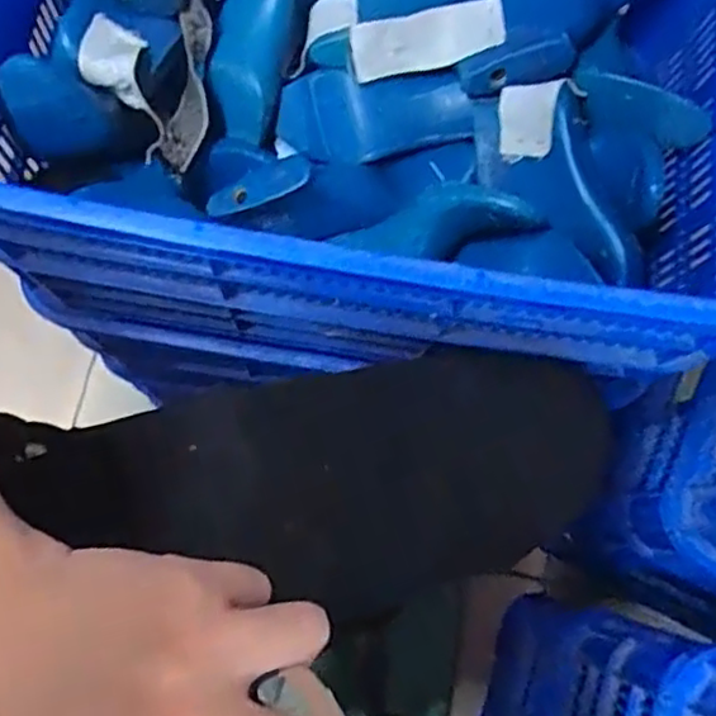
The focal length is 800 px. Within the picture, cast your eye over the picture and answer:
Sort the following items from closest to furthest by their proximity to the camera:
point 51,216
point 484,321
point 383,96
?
point 51,216, point 484,321, point 383,96

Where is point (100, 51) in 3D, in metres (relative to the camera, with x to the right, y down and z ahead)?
(-0.205, -0.244, 0.606)

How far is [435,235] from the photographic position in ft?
2.156

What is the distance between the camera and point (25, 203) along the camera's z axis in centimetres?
44.9

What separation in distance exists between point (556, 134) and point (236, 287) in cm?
28.0

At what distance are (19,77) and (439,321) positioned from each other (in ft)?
1.199

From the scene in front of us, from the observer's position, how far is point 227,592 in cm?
31.6

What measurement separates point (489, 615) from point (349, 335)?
828 millimetres

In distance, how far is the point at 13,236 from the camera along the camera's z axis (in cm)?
52.0

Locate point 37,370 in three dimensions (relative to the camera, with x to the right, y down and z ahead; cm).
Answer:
(-61.0, 2.1, 148.8)

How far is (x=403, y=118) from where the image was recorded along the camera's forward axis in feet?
2.281

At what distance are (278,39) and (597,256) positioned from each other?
356 millimetres

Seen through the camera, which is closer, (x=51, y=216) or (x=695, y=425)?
(x=51, y=216)

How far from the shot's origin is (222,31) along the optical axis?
0.688m

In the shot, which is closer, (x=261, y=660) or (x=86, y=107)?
(x=261, y=660)

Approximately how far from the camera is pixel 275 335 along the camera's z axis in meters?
0.704

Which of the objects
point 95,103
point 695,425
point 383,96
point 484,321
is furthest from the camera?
point 695,425

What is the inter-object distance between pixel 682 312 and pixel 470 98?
0.997 ft

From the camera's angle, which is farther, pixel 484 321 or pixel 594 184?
pixel 594 184

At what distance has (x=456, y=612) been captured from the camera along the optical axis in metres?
1.330

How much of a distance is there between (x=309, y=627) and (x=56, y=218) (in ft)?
0.927

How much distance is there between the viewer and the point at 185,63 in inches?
27.44

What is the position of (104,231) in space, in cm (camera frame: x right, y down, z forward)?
(-15.1, -7.6, 46.3)
